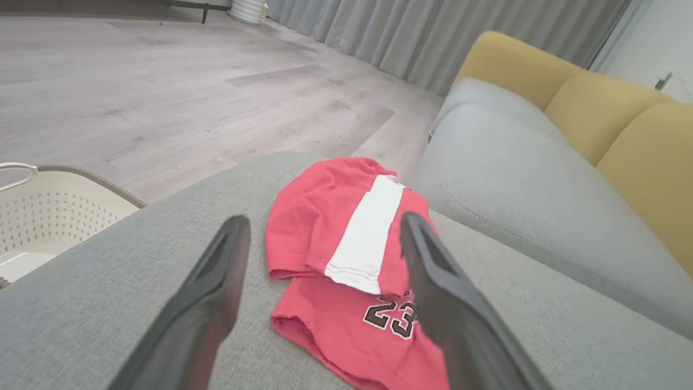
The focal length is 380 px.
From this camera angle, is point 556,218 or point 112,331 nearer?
point 112,331

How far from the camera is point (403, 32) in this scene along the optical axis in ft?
11.826

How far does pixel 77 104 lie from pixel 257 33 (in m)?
2.207

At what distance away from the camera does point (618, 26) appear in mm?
3067

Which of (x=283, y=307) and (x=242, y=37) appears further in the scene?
(x=242, y=37)

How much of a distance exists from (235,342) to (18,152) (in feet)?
3.087

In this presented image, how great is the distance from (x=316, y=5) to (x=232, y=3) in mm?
877

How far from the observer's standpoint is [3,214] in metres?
0.575

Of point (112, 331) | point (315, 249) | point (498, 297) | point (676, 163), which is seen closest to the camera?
point (112, 331)

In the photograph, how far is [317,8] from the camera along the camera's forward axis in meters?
3.737

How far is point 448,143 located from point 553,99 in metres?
1.940

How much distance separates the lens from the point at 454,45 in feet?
11.643

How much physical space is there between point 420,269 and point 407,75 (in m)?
3.889

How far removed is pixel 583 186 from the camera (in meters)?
0.954

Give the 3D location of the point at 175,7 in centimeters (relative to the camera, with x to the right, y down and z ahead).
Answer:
(-128.4, -140.8, 274.5)

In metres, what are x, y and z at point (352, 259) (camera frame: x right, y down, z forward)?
(0.004, 0.050, 0.295)

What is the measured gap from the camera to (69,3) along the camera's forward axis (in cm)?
190.6

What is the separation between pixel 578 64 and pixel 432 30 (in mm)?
1275

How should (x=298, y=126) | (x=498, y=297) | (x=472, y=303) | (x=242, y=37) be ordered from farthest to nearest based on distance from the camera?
(x=242, y=37) → (x=298, y=126) → (x=498, y=297) → (x=472, y=303)

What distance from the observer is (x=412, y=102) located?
117.76 inches

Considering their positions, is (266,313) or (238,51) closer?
(266,313)

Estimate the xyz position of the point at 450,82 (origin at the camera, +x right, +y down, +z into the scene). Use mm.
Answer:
(984, -1068, 3667)

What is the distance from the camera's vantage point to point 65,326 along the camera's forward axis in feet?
0.684
